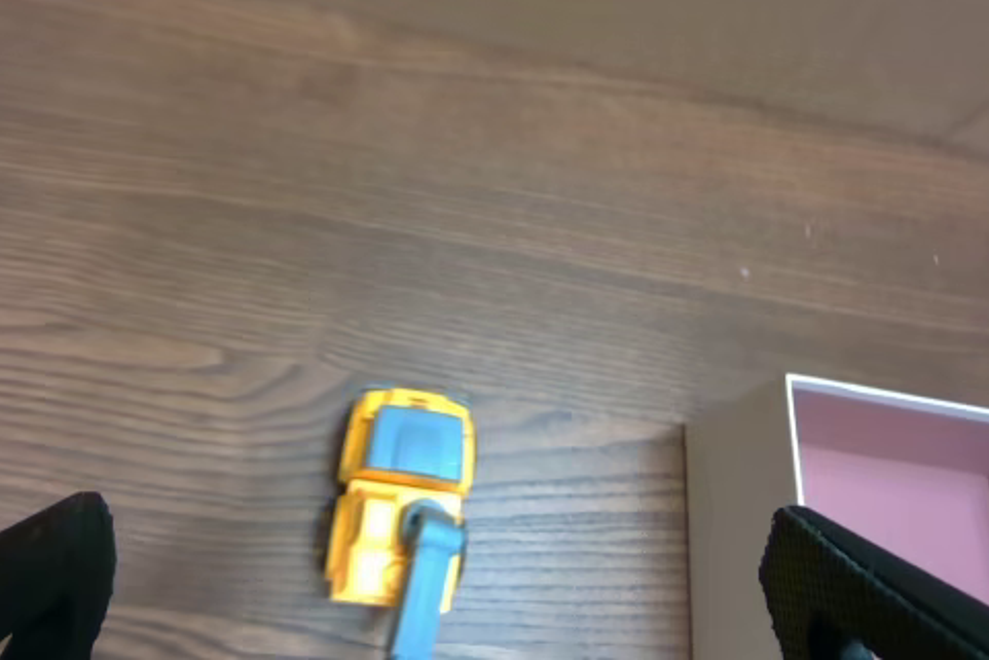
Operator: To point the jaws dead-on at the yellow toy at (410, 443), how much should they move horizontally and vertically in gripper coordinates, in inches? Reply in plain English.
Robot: The sideways and vertical offset from the gripper's axis to the yellow toy at (410, 443) is 0.5 inches left and 4.1 inches down.
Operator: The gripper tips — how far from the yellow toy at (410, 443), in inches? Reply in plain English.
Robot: The separation between the fingertips and the yellow toy at (410, 443) measures 7.1 inches.
